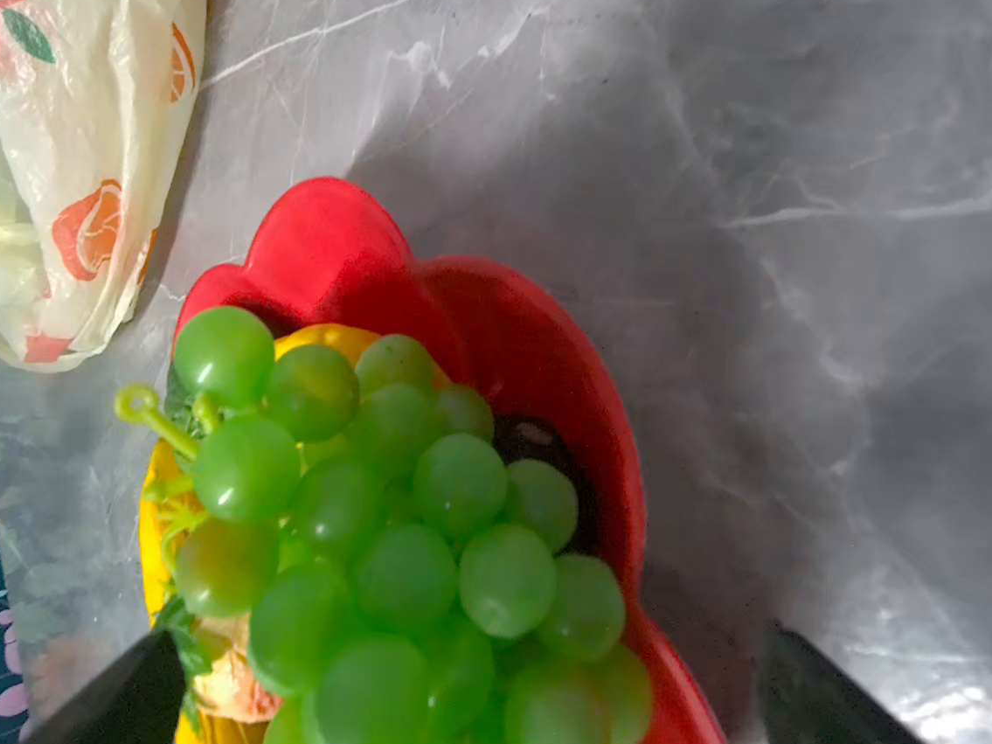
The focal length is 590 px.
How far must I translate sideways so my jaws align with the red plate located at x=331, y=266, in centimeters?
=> Around 4.0 centimeters to the left.
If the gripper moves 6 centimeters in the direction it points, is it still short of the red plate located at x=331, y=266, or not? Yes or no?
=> Yes.
